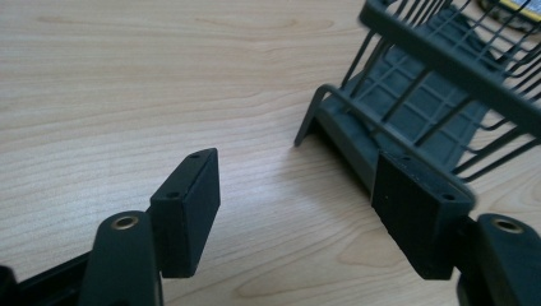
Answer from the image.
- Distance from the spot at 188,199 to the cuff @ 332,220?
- Not in view.
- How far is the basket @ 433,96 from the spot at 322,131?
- Approx. 9.4cm.
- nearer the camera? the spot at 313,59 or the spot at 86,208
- The spot at 86,208.
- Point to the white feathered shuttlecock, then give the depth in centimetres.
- Not in this picture.
